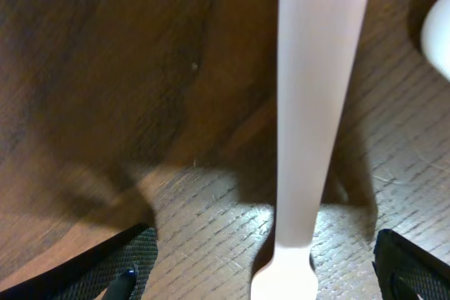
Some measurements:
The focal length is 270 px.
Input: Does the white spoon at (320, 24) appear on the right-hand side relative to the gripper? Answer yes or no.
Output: Yes.
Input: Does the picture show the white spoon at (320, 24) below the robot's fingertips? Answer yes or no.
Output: No.
